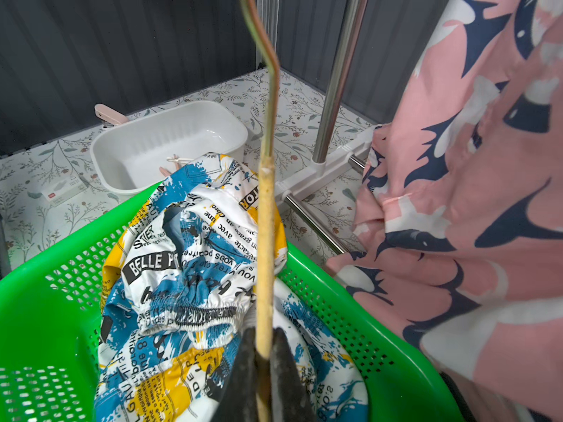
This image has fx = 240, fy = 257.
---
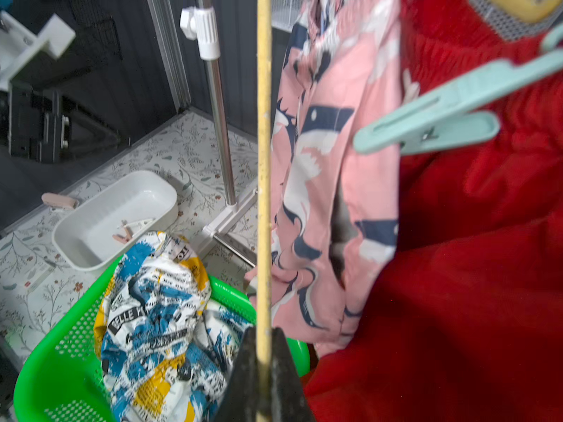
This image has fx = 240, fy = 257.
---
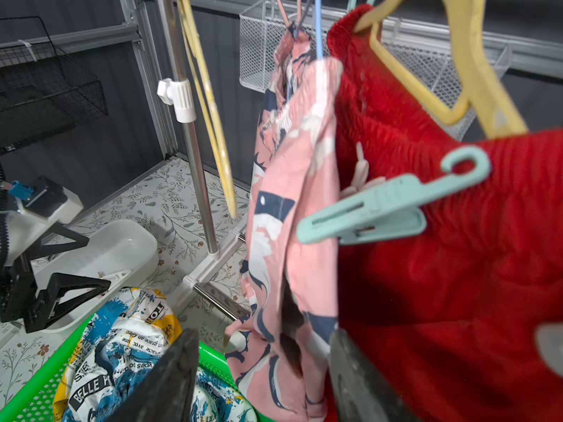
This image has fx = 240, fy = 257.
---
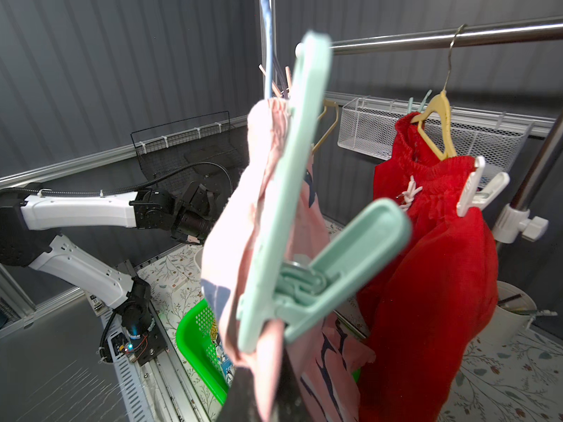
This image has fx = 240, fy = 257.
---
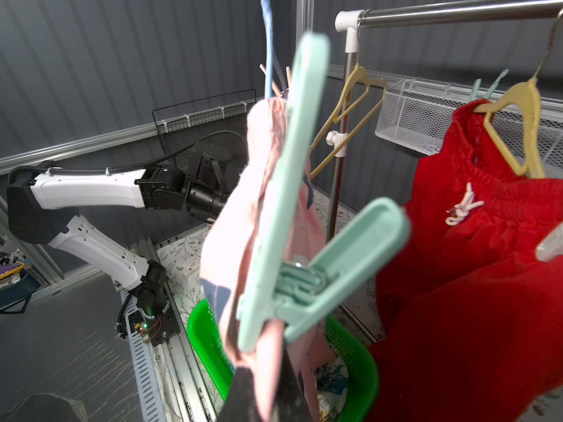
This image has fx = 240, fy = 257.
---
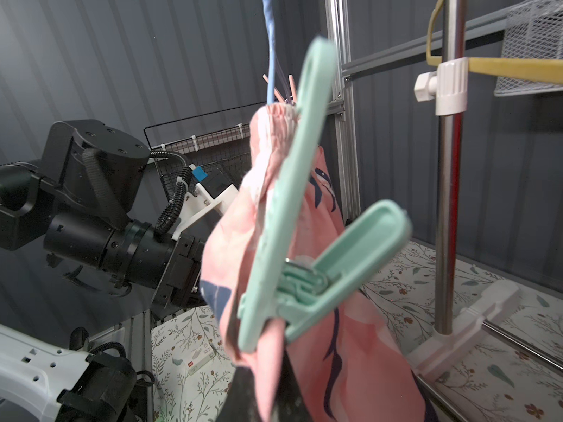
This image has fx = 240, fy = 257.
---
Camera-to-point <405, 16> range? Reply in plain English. I'd say 56.3 cm.
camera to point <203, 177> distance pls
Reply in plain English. 24.4 cm, roughly.
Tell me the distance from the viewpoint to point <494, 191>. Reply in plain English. Roughly 52.8 cm.
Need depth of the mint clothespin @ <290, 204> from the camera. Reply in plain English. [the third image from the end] It's about 6.2 cm away.
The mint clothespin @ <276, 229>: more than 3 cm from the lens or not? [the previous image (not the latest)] Yes.
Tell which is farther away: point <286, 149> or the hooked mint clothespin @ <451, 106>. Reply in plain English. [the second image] Point <286, 149>, I'd say.
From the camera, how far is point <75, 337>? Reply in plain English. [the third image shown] Close to 36.4 cm.
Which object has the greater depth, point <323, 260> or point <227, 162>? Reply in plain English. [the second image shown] Farther: point <227, 162>
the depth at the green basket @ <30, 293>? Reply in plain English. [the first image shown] About 21.7 cm.
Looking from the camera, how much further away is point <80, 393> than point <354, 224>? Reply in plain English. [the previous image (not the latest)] by 45.1 cm
